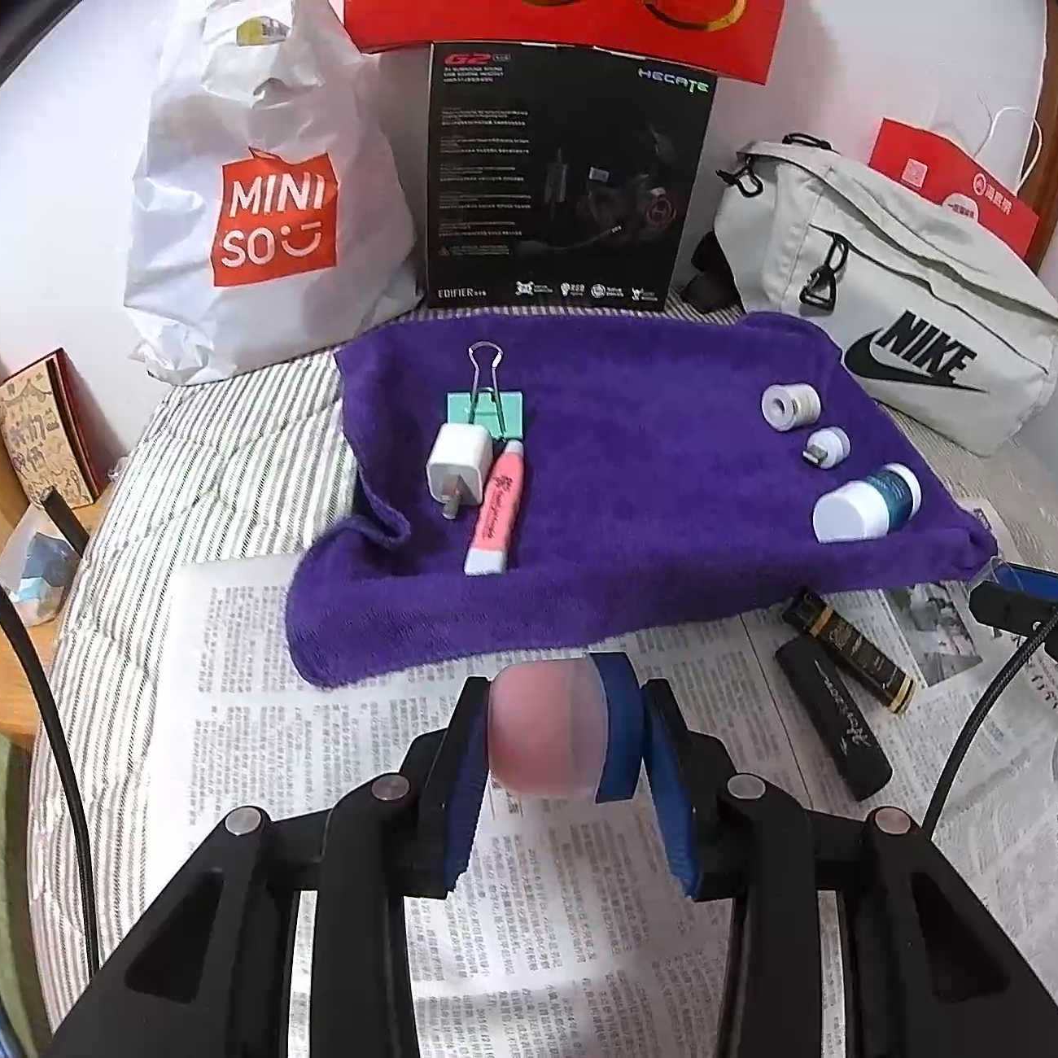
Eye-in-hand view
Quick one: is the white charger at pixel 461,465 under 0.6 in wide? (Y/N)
N
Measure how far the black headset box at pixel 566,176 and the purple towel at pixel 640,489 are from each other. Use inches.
10 in
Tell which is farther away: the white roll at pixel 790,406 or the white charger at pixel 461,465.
The white roll
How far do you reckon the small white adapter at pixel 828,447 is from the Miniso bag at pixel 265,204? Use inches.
15 in
